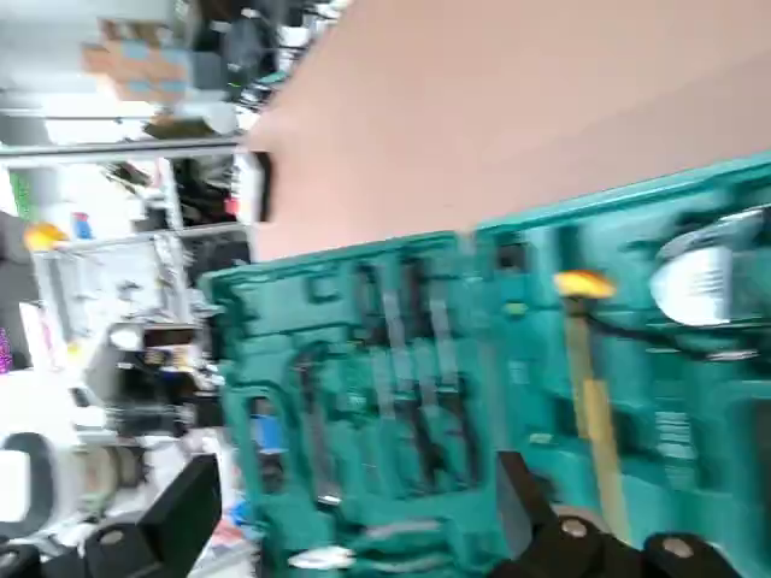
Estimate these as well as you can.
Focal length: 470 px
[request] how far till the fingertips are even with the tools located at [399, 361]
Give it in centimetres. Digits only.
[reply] 26.9
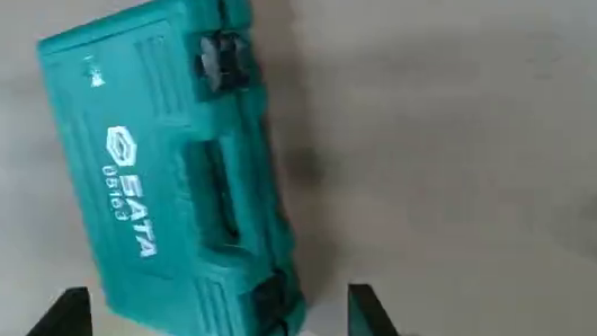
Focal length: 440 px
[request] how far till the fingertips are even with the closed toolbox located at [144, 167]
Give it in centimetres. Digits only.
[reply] 26.5
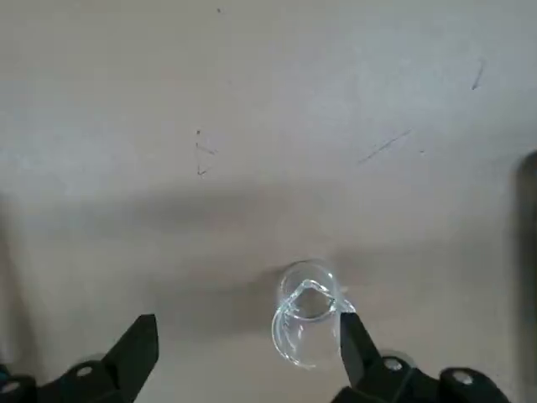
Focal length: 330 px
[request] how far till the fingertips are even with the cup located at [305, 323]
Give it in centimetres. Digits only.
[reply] 8.4
